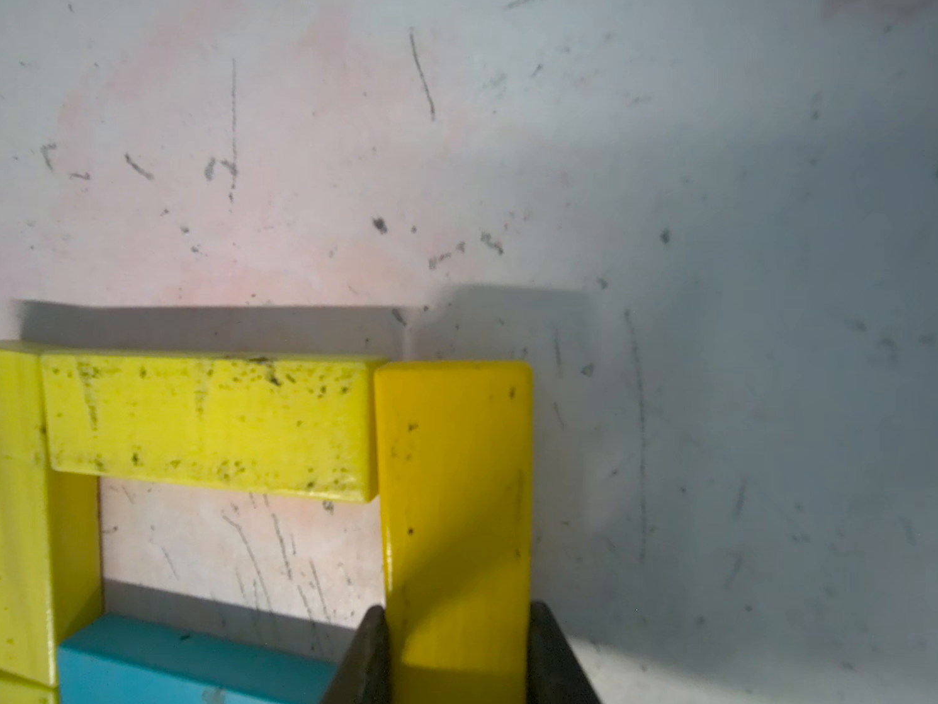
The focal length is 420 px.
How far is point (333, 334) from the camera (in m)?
0.108
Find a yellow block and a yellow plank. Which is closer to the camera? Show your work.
Yellow block: at (456, 411), depth ≈ 8.0 cm
Yellow plank: at (36, 529), depth ≈ 11.7 cm
Depths: 8.0 < 11.7
Closer: yellow block
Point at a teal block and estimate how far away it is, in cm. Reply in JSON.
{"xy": [153, 682], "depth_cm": 11.4}
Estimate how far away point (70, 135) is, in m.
0.120
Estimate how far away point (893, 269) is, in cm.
8.1
